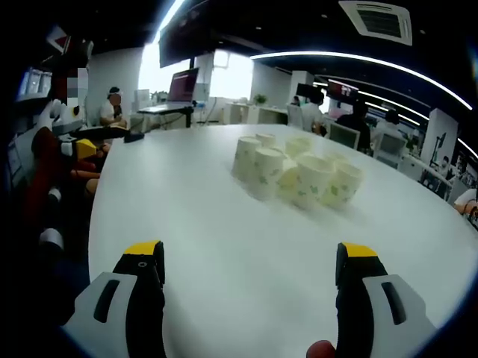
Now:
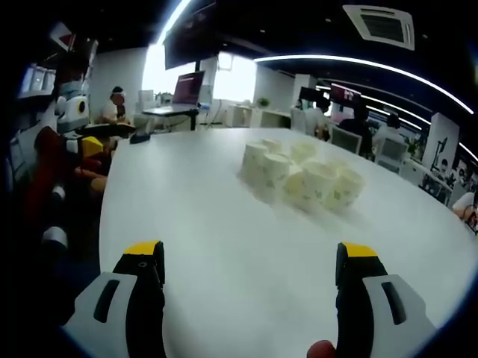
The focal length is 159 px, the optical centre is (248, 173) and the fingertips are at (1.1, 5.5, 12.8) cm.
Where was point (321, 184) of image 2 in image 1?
[317, 179]
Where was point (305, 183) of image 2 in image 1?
[300, 179]
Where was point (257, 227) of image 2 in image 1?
[249, 225]
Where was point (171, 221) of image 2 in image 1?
[163, 221]
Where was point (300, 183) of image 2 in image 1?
[295, 179]
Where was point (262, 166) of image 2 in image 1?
[254, 161]
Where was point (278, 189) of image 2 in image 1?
[272, 184]
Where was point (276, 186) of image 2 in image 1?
[269, 181]
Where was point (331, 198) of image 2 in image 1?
[329, 194]
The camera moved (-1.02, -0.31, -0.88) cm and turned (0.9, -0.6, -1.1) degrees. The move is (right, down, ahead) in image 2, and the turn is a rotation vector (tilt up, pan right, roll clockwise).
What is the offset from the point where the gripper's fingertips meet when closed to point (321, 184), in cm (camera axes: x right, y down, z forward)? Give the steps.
Same point in image 1: (317, 179)
Lens distortion: small
Without the rotation = (317, 179) rotated by (-0.9, 0.6, 1.1) degrees = (319, 183)
Disparity in x = 319 − 321 = -2 px, too small to triangulate
Depth ≈ 25.3 cm
Right of the camera ≈ 12.6 cm
Down from the camera ≈ 1.9 cm
From the fingertips = (right, down, depth) − fingertips = (12.6, 1.9, 25.3) − (1.1, 5.5, 12.8) = (11.5, -3.6, 12.5) cm
Between the fingers? no
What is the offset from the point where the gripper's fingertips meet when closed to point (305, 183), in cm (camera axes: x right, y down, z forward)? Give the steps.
Same point in image 1: (300, 179)
Lens distortion: small
Without the rotation = (300, 179) rotated by (-0.9, 0.6, 1.1) degrees = (302, 183)
Disparity in x = 302 − 305 = -3 px, too small to triangulate
Depth ≈ 27.3 cm
Right of the camera ≈ 10.2 cm
Down from the camera ≈ 1.9 cm
From the fingertips = (right, down, depth) − fingertips = (10.2, 1.9, 27.3) − (1.1, 5.5, 12.8) = (9.1, -3.6, 14.5) cm
Between the fingers? no
